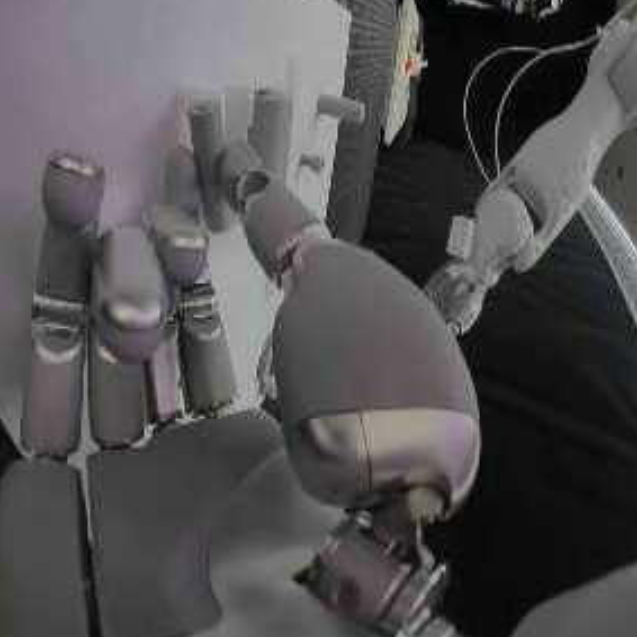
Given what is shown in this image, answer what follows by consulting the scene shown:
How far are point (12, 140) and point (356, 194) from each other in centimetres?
56.7

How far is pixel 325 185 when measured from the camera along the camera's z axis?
1.165 ft

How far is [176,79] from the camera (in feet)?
0.338

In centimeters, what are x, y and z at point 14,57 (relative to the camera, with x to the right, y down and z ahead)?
(-8.5, -5.7, 4.0)

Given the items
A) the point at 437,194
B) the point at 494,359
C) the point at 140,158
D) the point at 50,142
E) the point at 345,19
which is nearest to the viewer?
the point at 50,142

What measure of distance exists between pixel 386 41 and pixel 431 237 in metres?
1.156

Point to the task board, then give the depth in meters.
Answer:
(1, 39), 0.033 meters

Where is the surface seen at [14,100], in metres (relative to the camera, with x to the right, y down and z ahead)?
(-0.088, -0.048, 0.045)

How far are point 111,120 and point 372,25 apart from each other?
0.456 meters

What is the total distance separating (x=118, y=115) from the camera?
83mm

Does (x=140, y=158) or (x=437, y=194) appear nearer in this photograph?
(x=140, y=158)

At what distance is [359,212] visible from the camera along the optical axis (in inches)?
25.70

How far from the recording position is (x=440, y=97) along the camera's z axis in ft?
7.220

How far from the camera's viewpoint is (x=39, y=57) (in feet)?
0.154

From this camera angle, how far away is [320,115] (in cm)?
27.2

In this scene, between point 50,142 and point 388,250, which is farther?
point 388,250

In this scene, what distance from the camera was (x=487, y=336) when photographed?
1.230 m

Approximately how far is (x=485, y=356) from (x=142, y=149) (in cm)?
132.4
